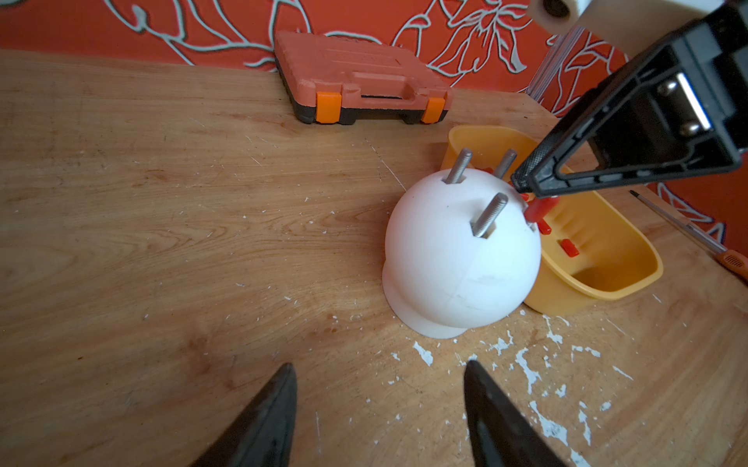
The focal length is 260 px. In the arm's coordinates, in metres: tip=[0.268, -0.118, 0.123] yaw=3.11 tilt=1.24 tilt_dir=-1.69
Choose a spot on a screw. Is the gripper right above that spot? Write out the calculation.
Screw: pixel (489, 215)
Going straight down, the gripper lands at: (341, 426)
Error right in the picture ≈ 0.062 m
Error up in the picture ≈ 0.078 m
Picture right, in the arm's axes = (cos(yaw), sin(yaw)) = (cos(3.11), sin(3.11)) = (-1.000, 0.032)
Picture up, in the arm's axes = (-sin(yaw), cos(yaw)) = (-0.032, -1.000)
Move = error right * picture right + error up * picture up = 0.062 * (-1.000, 0.032) + 0.078 * (-0.032, -1.000) = (-0.064, -0.076) m
New position = tip + move = (0.268, -0.118) + (-0.064, -0.076) = (0.204, -0.194) m
Length of the move = sqrt((-0.064)^2 + (-0.076)^2) = 0.099 m
Lined up (within 0.02 m)? 0.099 >= 0.02, so no
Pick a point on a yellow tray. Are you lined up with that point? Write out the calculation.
Yellow tray: pixel (616, 265)
Going straight down, the gripper lands at: (341, 426)
Error right in the picture ≈ 0.300 m
Error up in the picture ≈ 0.147 m
Picture right, in the arm's axes = (cos(yaw), sin(yaw)) = (cos(3.11), sin(3.11)) = (-1.000, 0.032)
Picture up, in the arm's axes = (-sin(yaw), cos(yaw)) = (-0.032, -1.000)
Move = error right * picture right + error up * picture up = 0.300 * (-1.000, 0.032) + 0.147 * (-0.032, -1.000) = (-0.305, -0.137) m
New position = tip + move = (0.268, -0.118) + (-0.305, -0.137) = (-0.037, -0.255) m
Length of the move = sqrt((-0.305)^2 + (-0.137)^2) = 0.334 m
Lined up (within 0.02 m)? 0.334 >= 0.02, so no
